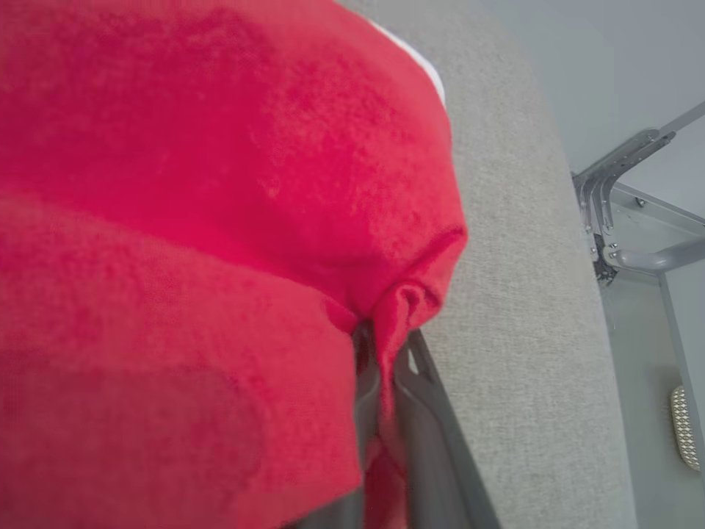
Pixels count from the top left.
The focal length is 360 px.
> Compute the norm of the vector from the surface at <619, 56> to the surface at <632, 386>. In cm, please. Format: JSON
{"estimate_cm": 60.7}
> Compute the depth of the surface at <608, 397> in camera coordinates. In cm, please. Format: JSON
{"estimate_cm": 16.2}
> Along the viewing direction, how far away is the surface at <632, 386>? In cm, please. Format: JSON
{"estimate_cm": 67.0}
> Please tell me the depth of the surface at <619, 56> as seen from the camera. In cm, please. Format: JSON
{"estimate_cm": 57.0}
> How far off is the surface at <463, 22> from whoever took this picture? In cm, please. Format: JSON
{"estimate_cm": 24.0}
> Which of the surface at <529, 438> or the surface at <535, 339> is the shorter distance from the camera? Format: JSON
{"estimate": "surface at <529, 438>"}
> In this photo, does the surface at <585, 87> lie less than 45cm from the point the shot was taken from? Format: JSON
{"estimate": false}
